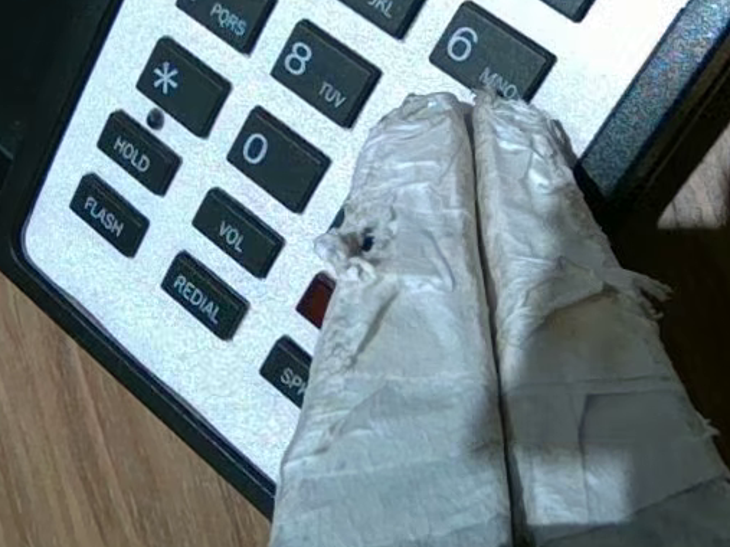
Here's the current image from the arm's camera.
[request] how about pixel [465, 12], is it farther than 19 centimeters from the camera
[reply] no
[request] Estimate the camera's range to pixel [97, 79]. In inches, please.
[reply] 6.3
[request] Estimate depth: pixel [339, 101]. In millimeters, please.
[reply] 140
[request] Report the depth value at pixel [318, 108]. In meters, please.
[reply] 0.142
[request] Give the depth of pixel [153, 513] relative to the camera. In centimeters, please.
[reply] 20.0
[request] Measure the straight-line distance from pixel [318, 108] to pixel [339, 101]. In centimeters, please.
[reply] 0.4
